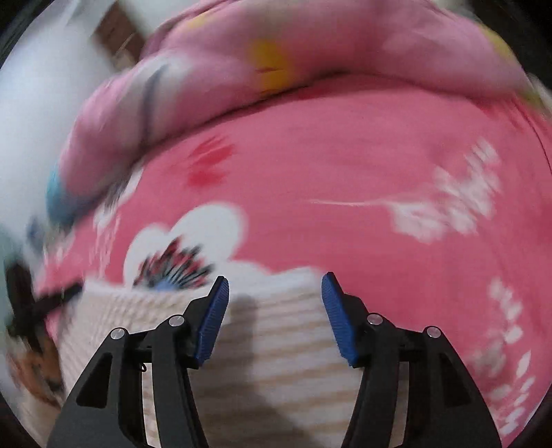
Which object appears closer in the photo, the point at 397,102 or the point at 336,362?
the point at 336,362

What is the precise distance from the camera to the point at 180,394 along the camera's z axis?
43 mm

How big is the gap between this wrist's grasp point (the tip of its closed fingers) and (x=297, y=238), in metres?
0.048

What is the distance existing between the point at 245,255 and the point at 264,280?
31 millimetres

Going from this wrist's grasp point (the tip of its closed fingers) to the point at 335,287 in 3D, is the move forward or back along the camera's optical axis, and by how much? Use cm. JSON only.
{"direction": "back", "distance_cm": 2.7}

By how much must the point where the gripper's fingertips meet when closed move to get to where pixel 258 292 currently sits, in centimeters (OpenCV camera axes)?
(-1.2, 0.9, 1.6)

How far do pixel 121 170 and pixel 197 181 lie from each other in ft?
1.361

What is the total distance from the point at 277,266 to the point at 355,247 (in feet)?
0.195

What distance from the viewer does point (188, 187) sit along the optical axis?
267 millimetres

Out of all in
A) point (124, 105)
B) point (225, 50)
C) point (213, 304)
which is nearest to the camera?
point (213, 304)

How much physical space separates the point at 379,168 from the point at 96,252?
47.8 cm

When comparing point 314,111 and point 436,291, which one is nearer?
point 436,291

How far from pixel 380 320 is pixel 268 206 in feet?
0.463

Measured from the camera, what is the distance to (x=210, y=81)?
28.2cm

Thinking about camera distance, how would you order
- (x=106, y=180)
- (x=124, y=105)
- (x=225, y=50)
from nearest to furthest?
1. (x=225, y=50)
2. (x=124, y=105)
3. (x=106, y=180)

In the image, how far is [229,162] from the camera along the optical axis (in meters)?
0.258

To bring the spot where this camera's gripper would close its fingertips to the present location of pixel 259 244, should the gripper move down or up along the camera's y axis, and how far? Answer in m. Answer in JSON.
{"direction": "up", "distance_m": 0.023}

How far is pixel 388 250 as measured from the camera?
0.425 ft

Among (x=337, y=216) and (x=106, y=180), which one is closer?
(x=337, y=216)

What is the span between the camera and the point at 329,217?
0.535 feet

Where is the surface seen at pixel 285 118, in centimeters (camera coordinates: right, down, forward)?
(1.7, -15.1, 26.6)

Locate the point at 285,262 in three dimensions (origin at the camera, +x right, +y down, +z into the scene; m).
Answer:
(0.009, 0.026, 0.158)

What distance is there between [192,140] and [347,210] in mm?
309

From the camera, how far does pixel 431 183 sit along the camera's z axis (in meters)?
0.138

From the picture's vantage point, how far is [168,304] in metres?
0.165

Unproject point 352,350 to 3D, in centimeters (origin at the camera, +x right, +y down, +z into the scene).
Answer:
(2.9, 4.6, 6.6)

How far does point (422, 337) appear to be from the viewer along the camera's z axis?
0.205 feet
